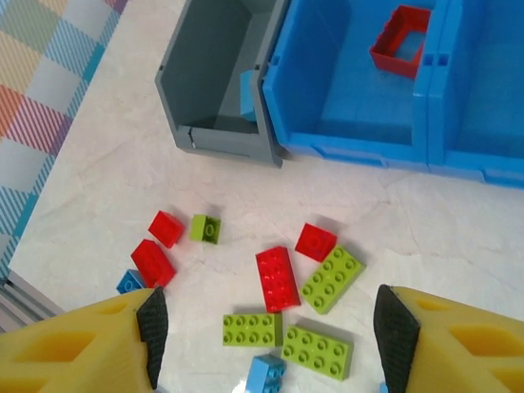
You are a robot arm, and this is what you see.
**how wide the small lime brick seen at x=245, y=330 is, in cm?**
3.1 cm

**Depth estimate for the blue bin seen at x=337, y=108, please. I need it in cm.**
44.2 cm

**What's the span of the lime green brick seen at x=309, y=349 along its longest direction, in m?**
0.064 m

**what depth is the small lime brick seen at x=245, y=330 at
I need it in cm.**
39.0 cm

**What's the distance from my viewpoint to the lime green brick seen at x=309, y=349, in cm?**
35.1 cm

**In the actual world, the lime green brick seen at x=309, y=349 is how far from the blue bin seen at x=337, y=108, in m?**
0.262 m

